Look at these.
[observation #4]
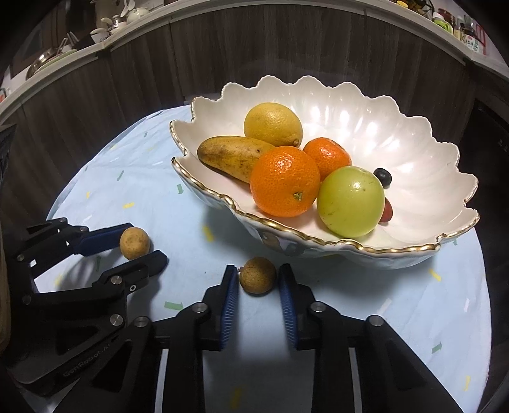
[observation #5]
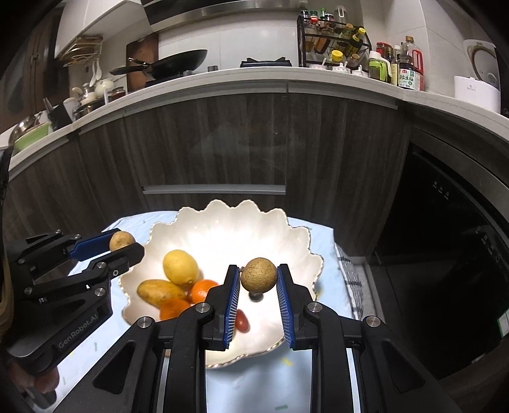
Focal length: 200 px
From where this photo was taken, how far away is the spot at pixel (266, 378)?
17.5cm.

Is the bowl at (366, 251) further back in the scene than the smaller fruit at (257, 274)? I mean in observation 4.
Nope.

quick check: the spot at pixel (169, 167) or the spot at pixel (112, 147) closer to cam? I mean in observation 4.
The spot at pixel (169, 167).

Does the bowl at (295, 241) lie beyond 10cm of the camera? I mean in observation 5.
Yep.

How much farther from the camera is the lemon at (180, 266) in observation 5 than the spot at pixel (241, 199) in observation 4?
10.9cm.

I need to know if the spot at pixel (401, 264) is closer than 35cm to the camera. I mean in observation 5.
Nope.

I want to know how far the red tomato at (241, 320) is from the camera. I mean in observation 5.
22.4cm.

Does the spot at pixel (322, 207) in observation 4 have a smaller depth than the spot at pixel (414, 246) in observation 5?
Yep.

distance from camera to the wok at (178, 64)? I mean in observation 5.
58.4cm.

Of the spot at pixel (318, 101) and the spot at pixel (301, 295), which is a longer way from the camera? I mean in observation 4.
The spot at pixel (318, 101).

